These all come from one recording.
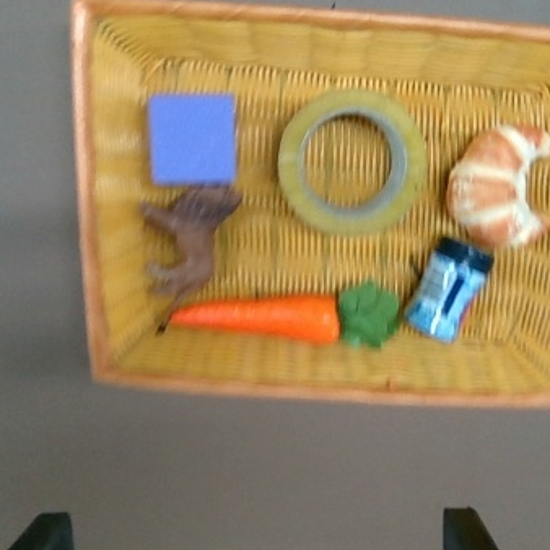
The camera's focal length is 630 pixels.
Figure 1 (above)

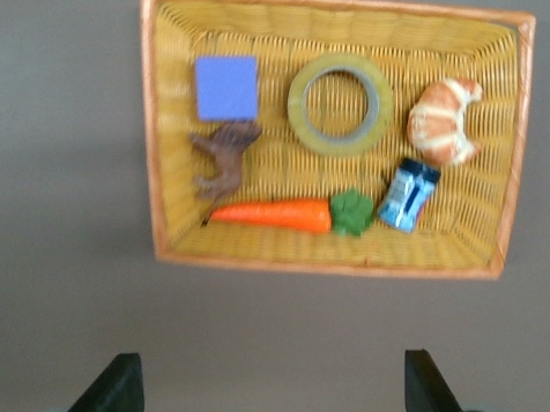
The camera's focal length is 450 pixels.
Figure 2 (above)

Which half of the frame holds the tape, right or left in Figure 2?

right

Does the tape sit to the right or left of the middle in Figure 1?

right

